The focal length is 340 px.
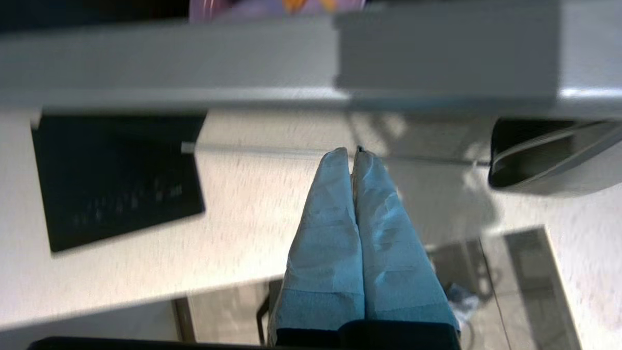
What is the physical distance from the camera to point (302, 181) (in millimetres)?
413

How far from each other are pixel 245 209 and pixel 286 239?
0.07 metres

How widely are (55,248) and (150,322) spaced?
0.72m

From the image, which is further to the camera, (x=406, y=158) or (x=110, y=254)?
(x=110, y=254)

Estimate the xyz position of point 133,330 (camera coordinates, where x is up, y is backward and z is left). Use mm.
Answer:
(-514, -1088, 587)

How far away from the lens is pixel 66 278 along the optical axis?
0.56 m

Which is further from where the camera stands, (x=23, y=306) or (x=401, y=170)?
(x=23, y=306)

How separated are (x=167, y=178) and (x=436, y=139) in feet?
1.21

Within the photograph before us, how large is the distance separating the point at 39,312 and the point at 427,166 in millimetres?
686

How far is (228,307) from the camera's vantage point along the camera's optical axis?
4.076ft

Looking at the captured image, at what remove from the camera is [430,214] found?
0.36 metres

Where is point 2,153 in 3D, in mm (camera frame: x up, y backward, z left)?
(40, -617, 572)

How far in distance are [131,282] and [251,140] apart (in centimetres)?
29.7

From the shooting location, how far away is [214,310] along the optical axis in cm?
126.6

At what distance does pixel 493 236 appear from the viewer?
34.0cm

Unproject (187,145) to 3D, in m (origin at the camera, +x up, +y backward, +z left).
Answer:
(0.041, -0.471, 0.175)

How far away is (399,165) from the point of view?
0.37 m

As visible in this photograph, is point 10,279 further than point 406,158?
Yes

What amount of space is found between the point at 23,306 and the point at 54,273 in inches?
4.01

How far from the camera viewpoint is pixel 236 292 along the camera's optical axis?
1229mm

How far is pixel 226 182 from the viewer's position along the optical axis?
453 millimetres
